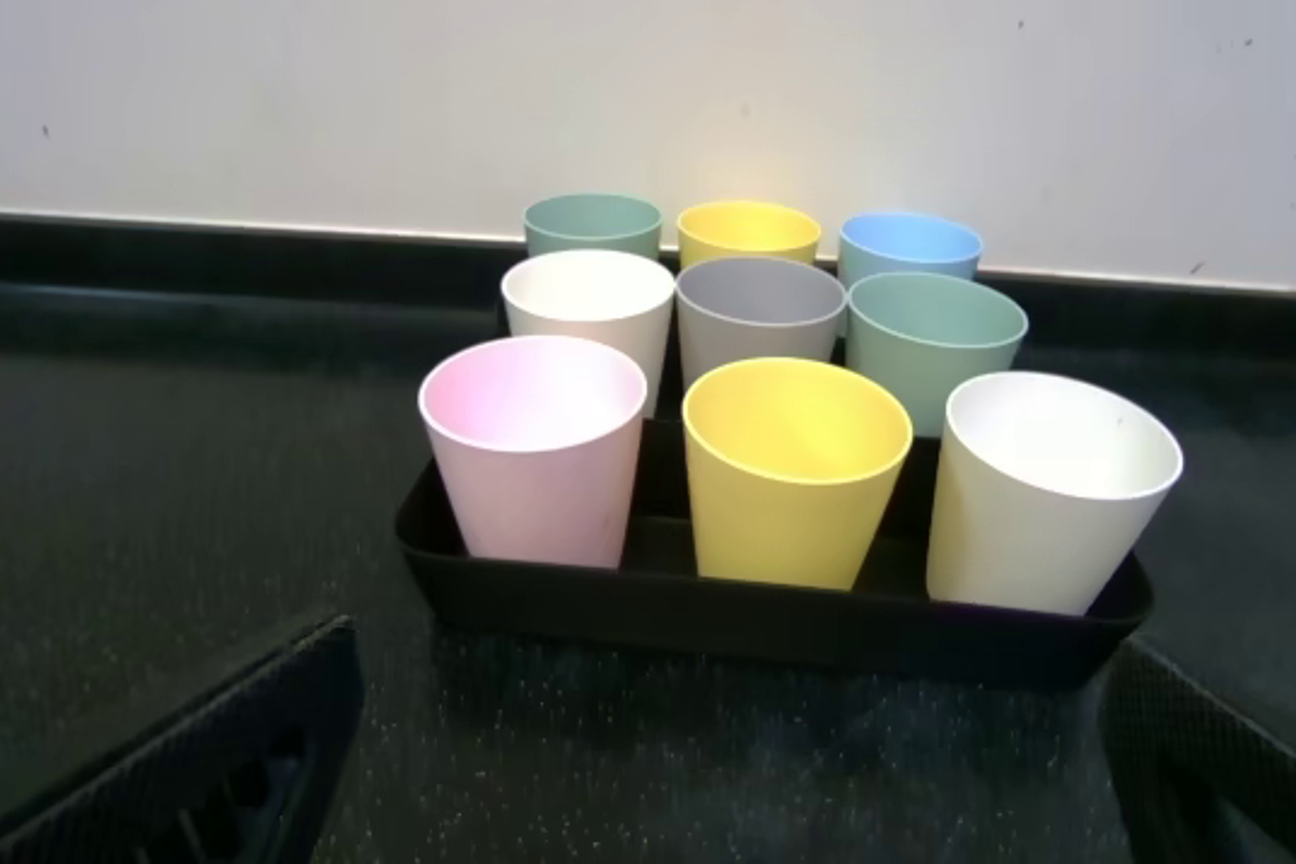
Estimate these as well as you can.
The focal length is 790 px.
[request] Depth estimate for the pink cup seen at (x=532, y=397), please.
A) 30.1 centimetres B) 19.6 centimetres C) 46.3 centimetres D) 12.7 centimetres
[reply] A
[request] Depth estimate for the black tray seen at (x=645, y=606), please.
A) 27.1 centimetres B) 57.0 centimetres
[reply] A
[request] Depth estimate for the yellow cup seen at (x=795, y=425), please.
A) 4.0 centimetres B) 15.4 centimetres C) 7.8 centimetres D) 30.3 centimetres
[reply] D
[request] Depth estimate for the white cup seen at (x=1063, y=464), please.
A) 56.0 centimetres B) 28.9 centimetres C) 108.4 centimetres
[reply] B
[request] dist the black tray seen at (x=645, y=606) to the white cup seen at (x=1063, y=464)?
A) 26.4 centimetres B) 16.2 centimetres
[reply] B
